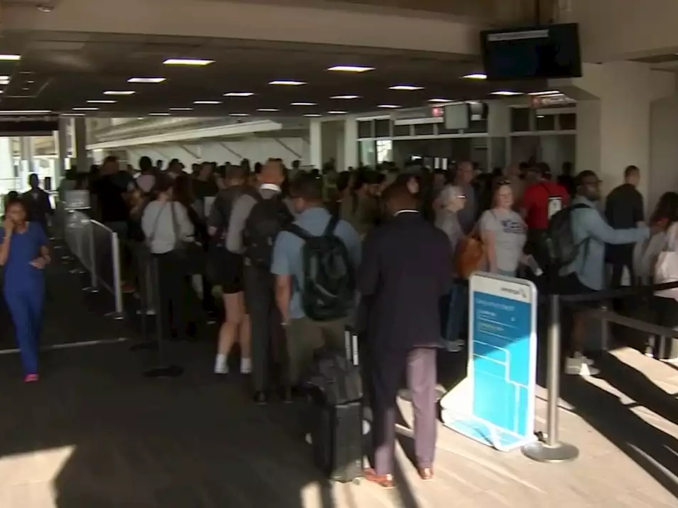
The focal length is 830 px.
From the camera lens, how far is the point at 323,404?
467cm

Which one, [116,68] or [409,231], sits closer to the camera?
[409,231]

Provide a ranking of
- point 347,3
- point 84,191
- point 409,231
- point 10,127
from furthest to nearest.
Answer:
point 10,127
point 84,191
point 347,3
point 409,231

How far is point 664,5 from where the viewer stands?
322 inches

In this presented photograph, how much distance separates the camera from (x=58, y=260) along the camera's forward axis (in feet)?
48.4

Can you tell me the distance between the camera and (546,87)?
480 inches

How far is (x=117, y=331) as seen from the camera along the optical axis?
8.89 m

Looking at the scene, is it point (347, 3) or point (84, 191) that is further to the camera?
point (84, 191)

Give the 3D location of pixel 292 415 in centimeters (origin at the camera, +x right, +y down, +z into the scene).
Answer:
(-32, 114, 583)

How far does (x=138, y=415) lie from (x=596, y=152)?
641cm

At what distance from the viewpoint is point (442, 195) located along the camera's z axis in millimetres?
7241

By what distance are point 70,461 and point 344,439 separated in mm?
1768

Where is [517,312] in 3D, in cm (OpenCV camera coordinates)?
(107, 35, 492)

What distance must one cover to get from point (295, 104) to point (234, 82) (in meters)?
6.50

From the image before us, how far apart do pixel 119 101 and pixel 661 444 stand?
49.4 ft

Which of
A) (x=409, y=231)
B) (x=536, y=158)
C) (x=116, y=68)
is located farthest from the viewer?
(x=536, y=158)

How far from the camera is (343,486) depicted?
461cm

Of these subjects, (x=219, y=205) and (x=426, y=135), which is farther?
(x=426, y=135)

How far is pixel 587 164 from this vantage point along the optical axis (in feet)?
32.8

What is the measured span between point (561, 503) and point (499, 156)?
15.9 meters

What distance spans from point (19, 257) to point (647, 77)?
743cm

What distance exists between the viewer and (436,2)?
9049 millimetres

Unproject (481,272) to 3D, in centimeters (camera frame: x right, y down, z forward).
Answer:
(92, 12, 533)
